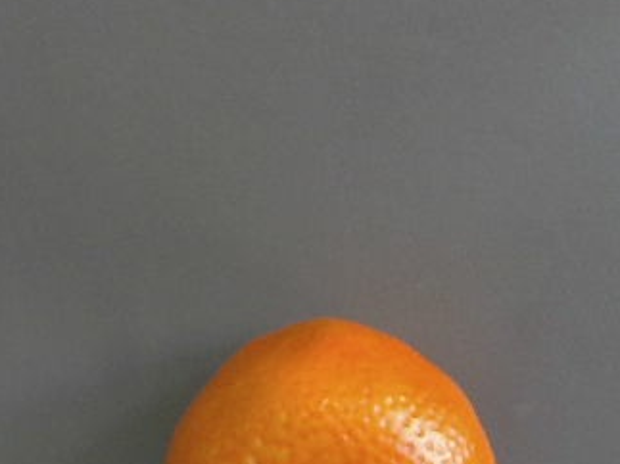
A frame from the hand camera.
farther target (pixel column 279, row 359, pixel column 121, row 461) = pixel column 121, row 461
point-to-point distance pixel column 68, row 56–pixel column 279, row 359 (cm) = 10.4
closer to viewer pixel column 463, row 309 vs pixel column 296, row 382 = pixel column 296, row 382
